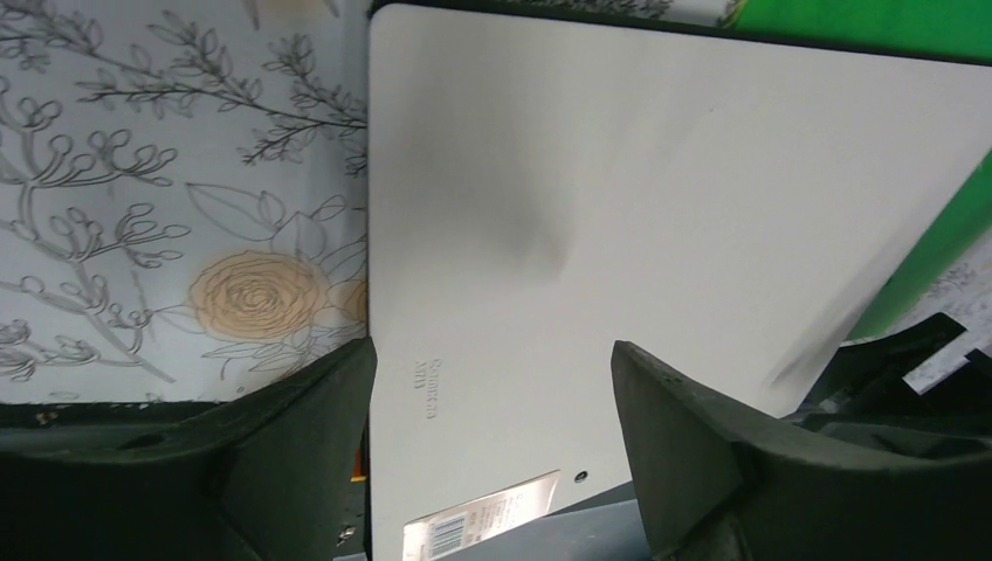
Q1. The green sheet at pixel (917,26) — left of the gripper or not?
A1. No.

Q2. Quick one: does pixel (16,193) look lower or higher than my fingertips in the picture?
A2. Higher.

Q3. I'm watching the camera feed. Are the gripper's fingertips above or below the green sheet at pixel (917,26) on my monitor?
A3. Below.

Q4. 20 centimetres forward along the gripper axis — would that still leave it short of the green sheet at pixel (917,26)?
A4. No.

